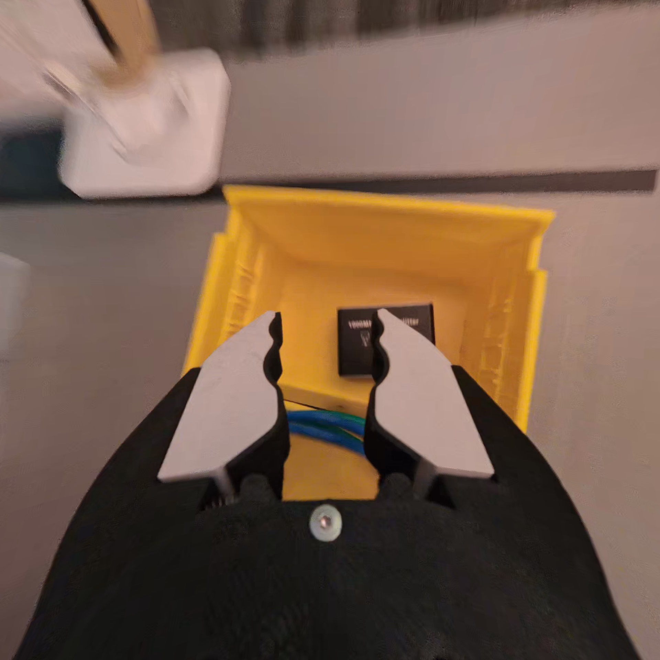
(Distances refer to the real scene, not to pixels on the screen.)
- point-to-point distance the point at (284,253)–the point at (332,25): 148 cm
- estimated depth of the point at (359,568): 4 cm
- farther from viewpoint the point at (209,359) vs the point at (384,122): The point at (384,122)
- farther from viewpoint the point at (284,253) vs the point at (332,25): The point at (332,25)
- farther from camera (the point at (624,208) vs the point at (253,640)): The point at (624,208)
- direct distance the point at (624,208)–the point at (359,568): 35 cm
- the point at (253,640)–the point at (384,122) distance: 38 cm
